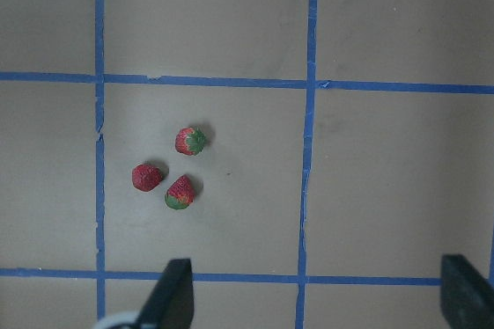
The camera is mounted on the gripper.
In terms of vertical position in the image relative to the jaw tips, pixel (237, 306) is further down.
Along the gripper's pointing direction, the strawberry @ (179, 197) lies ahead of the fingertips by 11.2 inches.
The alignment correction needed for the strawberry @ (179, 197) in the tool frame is 5.1 inches to the left and 2.3 inches down.
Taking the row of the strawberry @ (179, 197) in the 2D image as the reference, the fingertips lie below it.
